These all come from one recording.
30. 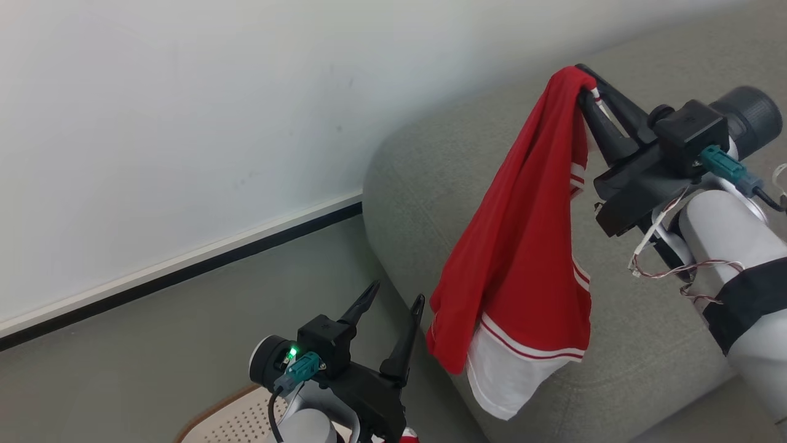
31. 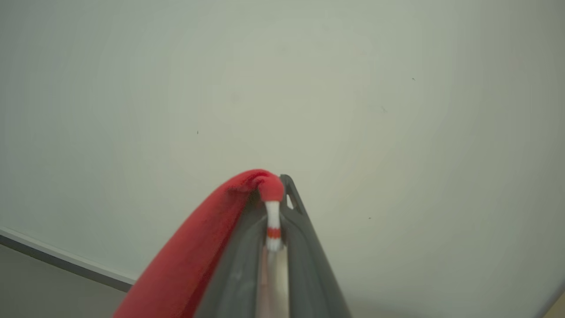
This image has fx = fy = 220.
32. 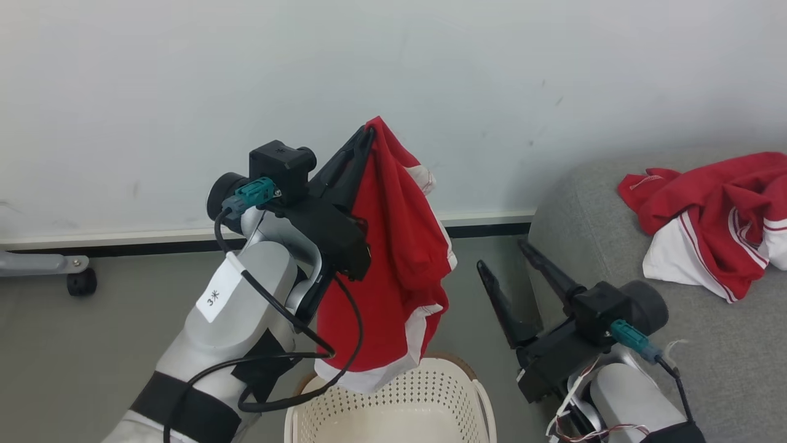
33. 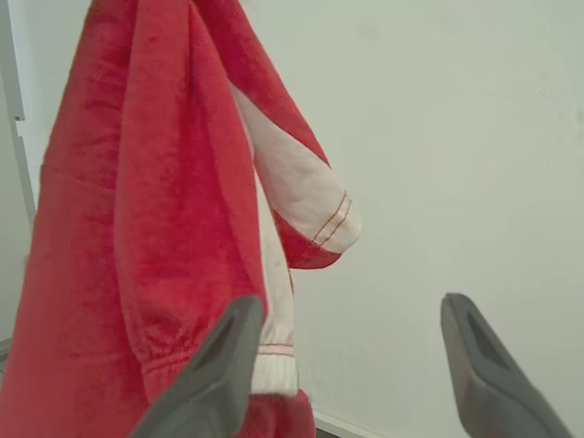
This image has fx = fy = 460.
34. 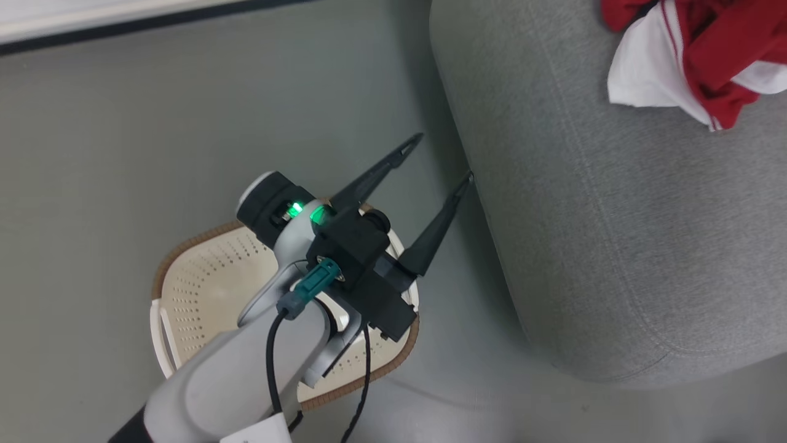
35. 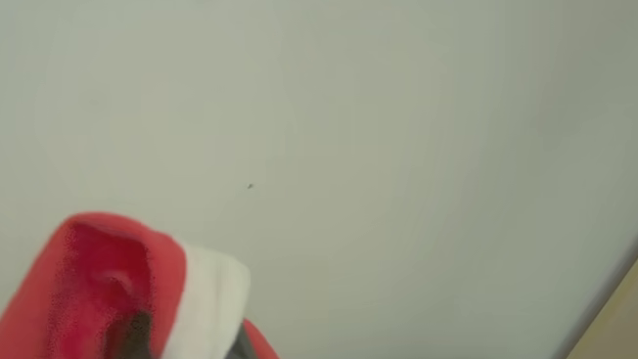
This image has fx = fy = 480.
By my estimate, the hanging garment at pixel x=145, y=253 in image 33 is 16.0 cm from the camera.
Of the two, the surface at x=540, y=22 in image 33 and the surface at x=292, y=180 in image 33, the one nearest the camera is the surface at x=292, y=180 in image 33.
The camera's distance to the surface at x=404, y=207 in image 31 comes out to 53.9 cm.
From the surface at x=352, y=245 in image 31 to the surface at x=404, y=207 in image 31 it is 16.7 cm.
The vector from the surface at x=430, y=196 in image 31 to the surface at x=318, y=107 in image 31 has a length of 36.1 cm.
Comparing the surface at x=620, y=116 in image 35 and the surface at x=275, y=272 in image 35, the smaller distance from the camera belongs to the surface at x=275, y=272 in image 35.
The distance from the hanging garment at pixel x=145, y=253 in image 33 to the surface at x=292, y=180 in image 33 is 6.2 cm.
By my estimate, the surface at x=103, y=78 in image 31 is 49.5 cm from the camera.
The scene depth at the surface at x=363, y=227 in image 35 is 51.2 cm.
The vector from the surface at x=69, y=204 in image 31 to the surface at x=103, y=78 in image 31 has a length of 36.1 cm.
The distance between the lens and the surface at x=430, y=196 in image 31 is 52.9 cm.
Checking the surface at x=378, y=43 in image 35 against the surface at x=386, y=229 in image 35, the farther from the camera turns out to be the surface at x=386, y=229 in image 35.
